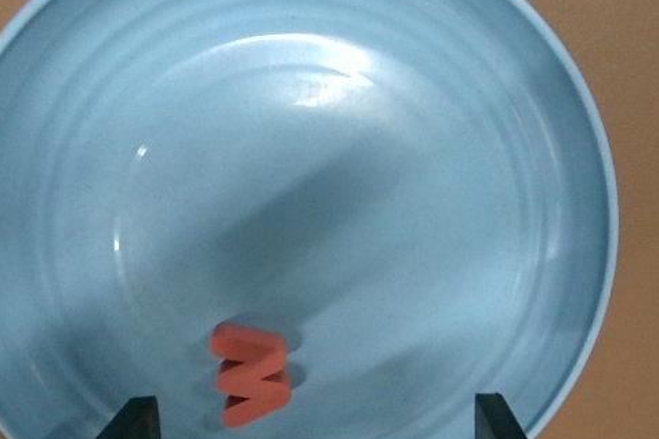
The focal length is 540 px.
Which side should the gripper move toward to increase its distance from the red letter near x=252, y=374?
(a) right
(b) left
(a) right
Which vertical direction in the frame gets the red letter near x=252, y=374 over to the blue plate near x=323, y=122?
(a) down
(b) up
(b) up
